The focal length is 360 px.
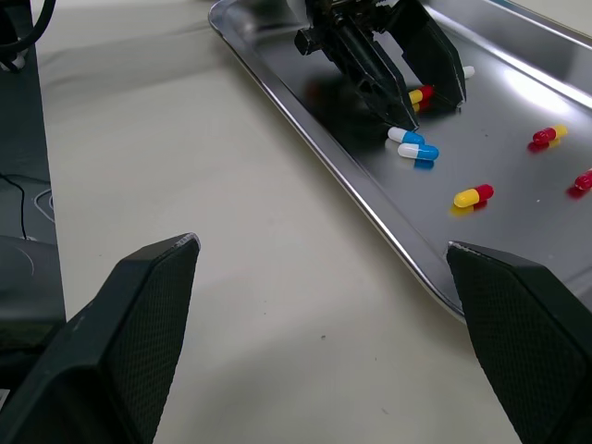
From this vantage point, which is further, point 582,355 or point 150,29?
point 150,29

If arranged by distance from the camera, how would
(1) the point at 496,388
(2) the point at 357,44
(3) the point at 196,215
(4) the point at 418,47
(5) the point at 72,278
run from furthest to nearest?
(4) the point at 418,47 > (2) the point at 357,44 > (3) the point at 196,215 > (5) the point at 72,278 > (1) the point at 496,388

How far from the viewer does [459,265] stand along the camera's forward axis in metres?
0.097

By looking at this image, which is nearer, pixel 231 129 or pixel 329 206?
pixel 329 206

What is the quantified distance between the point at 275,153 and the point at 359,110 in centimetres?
6.4

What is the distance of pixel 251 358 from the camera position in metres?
0.127

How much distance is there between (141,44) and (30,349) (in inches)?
10.53

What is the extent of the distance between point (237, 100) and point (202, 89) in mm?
27

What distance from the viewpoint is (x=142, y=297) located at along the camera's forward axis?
65 millimetres

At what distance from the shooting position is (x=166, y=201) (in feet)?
0.573

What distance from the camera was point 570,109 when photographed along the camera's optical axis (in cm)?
23.2

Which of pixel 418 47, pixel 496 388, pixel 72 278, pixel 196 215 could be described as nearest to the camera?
pixel 496 388

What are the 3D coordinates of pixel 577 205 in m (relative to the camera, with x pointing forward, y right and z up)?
(0.182, 0.144, 0.010)

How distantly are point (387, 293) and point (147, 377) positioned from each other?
103 mm

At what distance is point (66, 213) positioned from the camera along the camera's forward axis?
6.66 inches

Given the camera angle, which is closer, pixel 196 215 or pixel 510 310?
pixel 510 310

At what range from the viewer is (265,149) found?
0.201m

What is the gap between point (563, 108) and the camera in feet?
0.761

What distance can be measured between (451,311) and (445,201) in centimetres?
8.7

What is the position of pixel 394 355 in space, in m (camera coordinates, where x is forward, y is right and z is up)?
(0.130, 0.036, -0.048)

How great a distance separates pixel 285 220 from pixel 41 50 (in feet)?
0.810

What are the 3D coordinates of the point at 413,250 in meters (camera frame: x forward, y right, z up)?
(0.127, 0.042, -0.009)

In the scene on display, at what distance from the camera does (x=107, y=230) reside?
0.536ft
